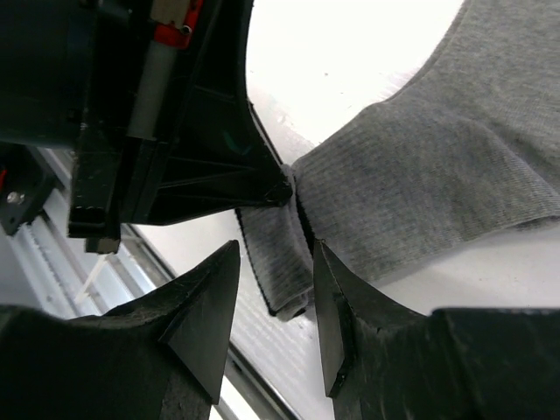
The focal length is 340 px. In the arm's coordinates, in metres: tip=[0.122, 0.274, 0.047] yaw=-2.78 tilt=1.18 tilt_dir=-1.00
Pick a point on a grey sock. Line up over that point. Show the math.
Grey sock: pixel (420, 167)
Where the gripper would land: (296, 255)
Offset right in the picture ≈ 0.059 m
Offset up in the picture ≈ 0.039 m
Picture right, in the arm's axes = (cos(yaw), sin(yaw)) = (cos(-2.78), sin(-2.78)) = (-0.935, -0.354)
Picture up, in the arm's axes = (-sin(yaw), cos(yaw)) = (0.354, -0.935)
Move = offset right × picture right + offset up × picture up = 0.059 × (-0.935, -0.354) + 0.039 × (0.354, -0.935) = (-0.041, -0.057) m
New position = tip + move = (0.122, 0.274) + (-0.041, -0.057) = (0.081, 0.217) m
Length of the move = √((-0.041)² + (-0.057)²) = 0.070 m
Lined up already (within 0.02 m)? 0.070 ≥ 0.02, so no
